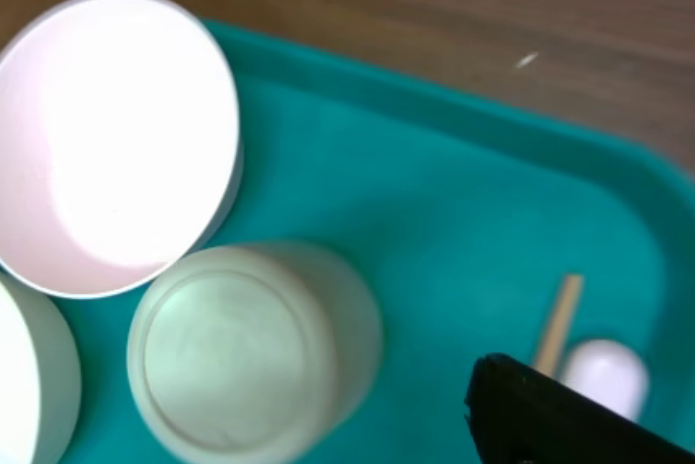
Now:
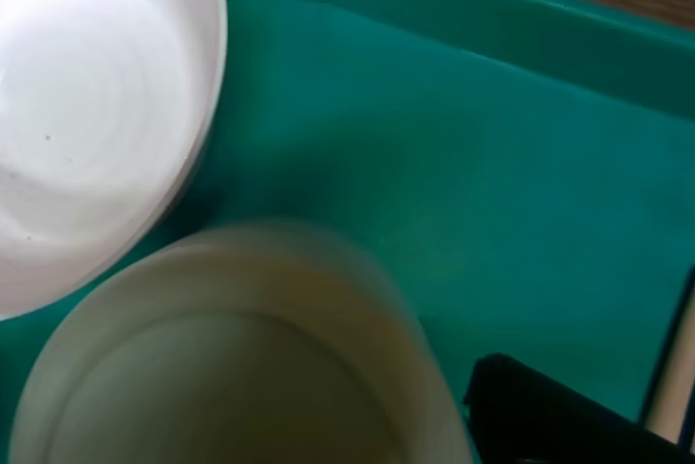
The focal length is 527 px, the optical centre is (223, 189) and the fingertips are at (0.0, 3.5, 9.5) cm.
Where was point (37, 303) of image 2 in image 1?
[131, 284]
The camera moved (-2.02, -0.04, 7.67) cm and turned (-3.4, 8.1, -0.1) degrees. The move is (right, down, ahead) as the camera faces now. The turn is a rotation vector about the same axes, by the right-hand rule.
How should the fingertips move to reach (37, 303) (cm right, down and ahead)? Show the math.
In image 1: (131, 284)
Lens distortion: small
Without the rotation = (131, 284) rotated by (3.4, -8.1, 0.1) degrees = (53, 255)
Disparity in y = 255 - 303 = -48 px
Pixels from centre = 255 - 189 = 66 px
Depth = (focal length * move down - pixels from centre * move ahead) / disparity = (527 * (-0.04) - 66 * 7.67) / (-48) = (-21.08 - 506.22) / (-48) = -527.3 / (-48) = 11.0 cm
Right of the camera = (x - centre x) * depth / focal length = (37 - 223) * 11.0 / 527 = -3.9 cm
Down from the camera = (y - centre y) * depth / focal length = (303 - 189) * 11.0 / 527 = 2.4 cm
Offset = (right, down, depth) - fingertips = (-3.9, 2.4, 11.0) - (0.0, 3.5, 9.5) = (-3.9, -1.1, 1.5) cm
Between the fingers? no
